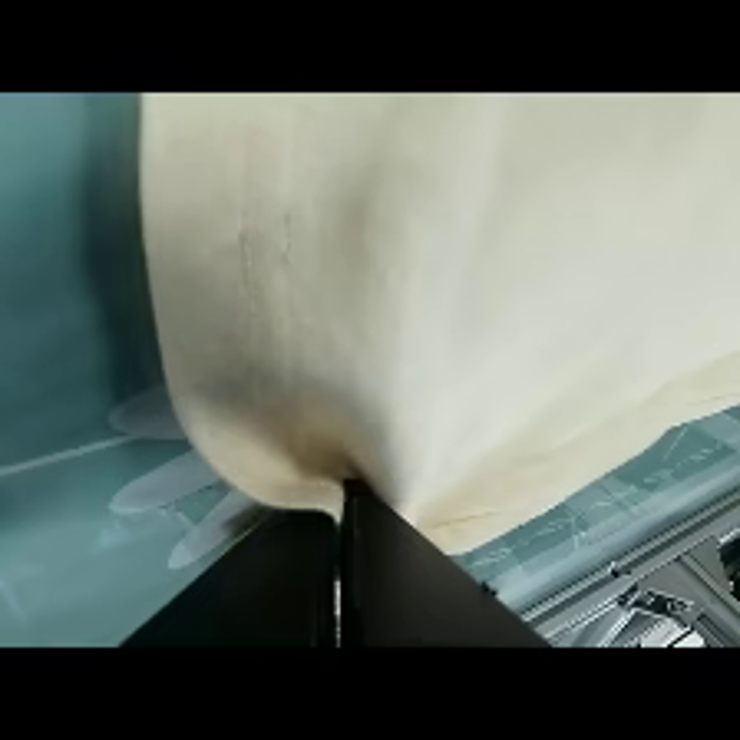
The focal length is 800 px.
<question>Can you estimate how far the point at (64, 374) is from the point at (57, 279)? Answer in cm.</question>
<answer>1.7 centimetres</answer>
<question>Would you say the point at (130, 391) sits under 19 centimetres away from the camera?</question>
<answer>yes</answer>
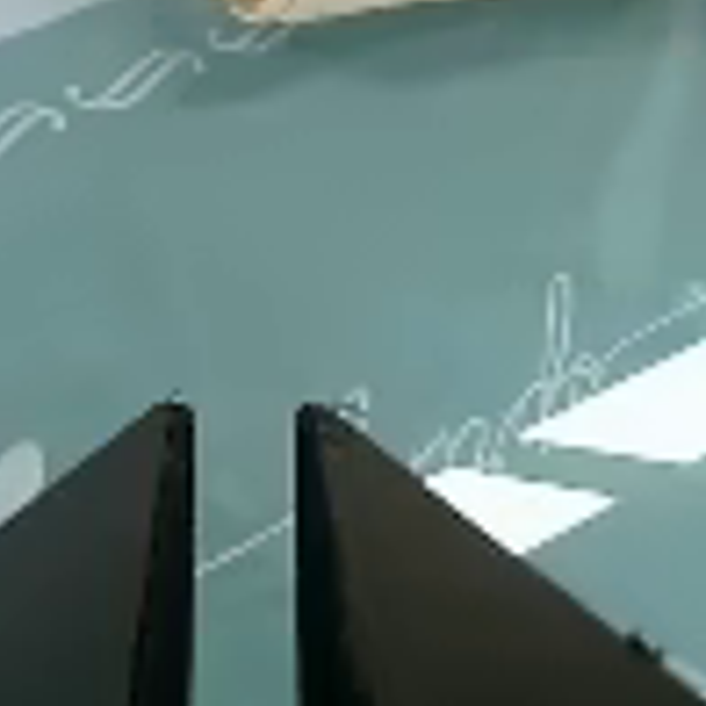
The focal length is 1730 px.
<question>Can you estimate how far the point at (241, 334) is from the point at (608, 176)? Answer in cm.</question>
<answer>10.7 centimetres</answer>
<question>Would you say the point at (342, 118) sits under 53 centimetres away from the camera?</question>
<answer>yes</answer>
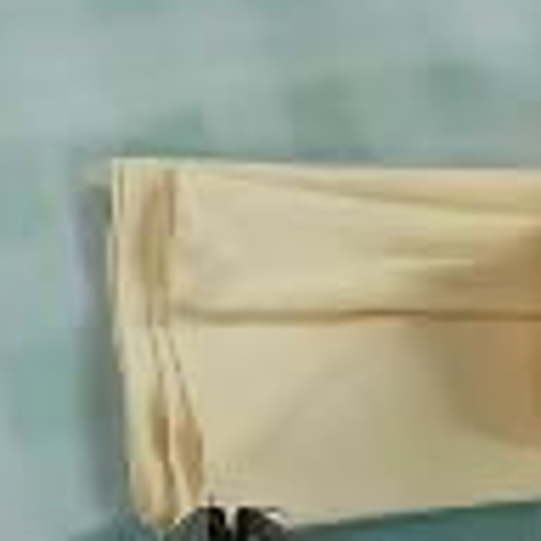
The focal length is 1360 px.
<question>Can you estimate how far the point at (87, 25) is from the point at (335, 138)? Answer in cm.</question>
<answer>11.9 centimetres</answer>
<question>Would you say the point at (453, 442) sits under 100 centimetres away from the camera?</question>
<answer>yes</answer>
